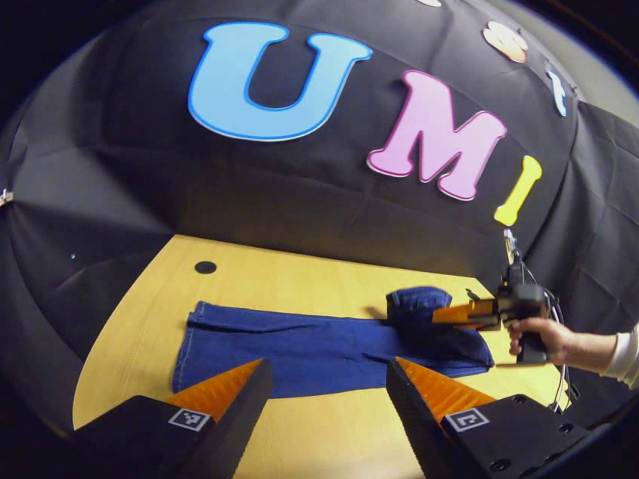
Camera distance of the spot at pixel (341, 320)?
Around 48.4 centimeters.
Work out how far the spot at pixel (375, 390) is from the camera's viewpoint.
Roughly 32.7 centimeters from the viewpoint.
The spot at pixel (300, 250) and the spot at pixel (395, 145): which one is nearer to the camera?
The spot at pixel (395, 145), it seems.
What depth would a depth sensor at the camera report for the spot at pixel (479, 215)?
Estimated at 62.1 centimeters.
Depth estimate for the spot at pixel (392, 267), please.
Looks like 74.1 centimeters.
Estimate the distance between the camera and the spot at pixel (422, 88).
It's 40.0 centimeters away.
